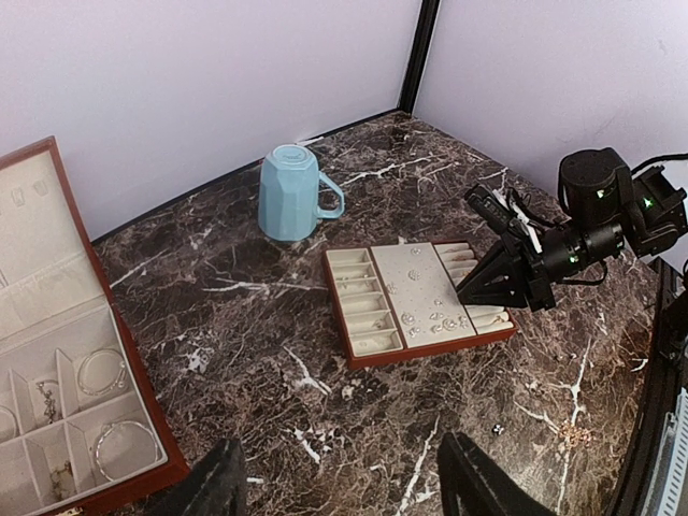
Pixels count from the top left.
Input: Does the cream-lined tray @ column 400, row 311 lie left or right of the jaws?
Output: right
Input: How far forward, along the gripper's axis, is the cream-lined tray @ column 400, row 311 from the tips of the jaws? In centimeters, please. Digits only.
Output: 28.6
Input: The light-blue mug, relative to the gripper: left side or right side?
Output: left
Input: Distance of the light-blue mug from the lens? In centimeters, please. Digits only.
Output: 45.7
